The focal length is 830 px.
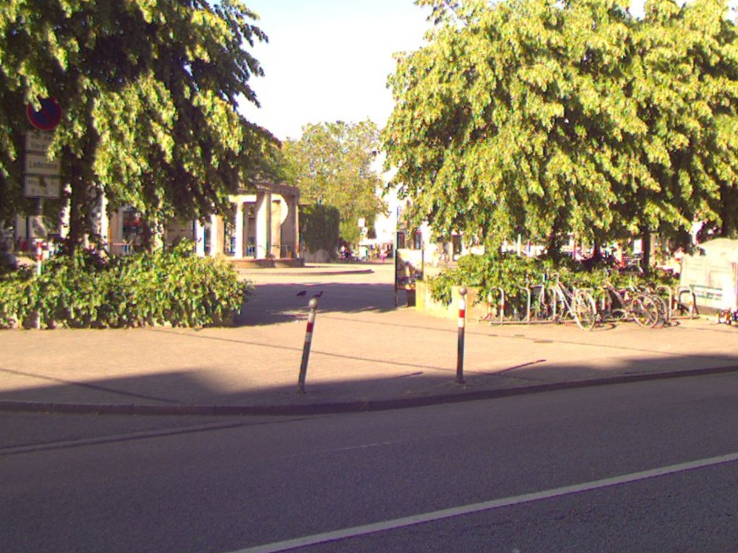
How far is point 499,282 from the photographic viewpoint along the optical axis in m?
16.0

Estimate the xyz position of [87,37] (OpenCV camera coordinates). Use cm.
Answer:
(-433, -354, 1249)

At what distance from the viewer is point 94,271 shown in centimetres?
1378

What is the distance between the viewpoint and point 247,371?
969 cm

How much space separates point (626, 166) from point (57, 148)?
1088 centimetres

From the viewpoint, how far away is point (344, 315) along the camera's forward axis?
1544 cm

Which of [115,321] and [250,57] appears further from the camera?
[250,57]

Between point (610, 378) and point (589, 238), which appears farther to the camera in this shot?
point (589, 238)

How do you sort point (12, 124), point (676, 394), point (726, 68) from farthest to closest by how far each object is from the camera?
point (726, 68) → point (12, 124) → point (676, 394)

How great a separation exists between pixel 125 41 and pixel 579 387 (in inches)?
348

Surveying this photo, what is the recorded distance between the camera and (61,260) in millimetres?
13624

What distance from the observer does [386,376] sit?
31.7 ft

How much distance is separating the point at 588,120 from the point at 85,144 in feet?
32.1

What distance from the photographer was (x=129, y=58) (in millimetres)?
13243

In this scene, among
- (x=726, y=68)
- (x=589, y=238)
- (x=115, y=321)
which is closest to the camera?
(x=115, y=321)

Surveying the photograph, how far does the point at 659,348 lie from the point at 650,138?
17.2 ft

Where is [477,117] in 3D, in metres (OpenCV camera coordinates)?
(2.10, -2.96, 15.99)

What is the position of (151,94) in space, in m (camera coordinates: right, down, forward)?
(-3.43, -2.75, 12.89)

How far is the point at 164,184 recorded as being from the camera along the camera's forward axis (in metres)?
13.7

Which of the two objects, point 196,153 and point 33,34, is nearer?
point 33,34

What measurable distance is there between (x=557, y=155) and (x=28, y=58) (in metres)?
9.05

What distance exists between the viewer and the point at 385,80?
1857 centimetres

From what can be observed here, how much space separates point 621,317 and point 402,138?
5740 mm
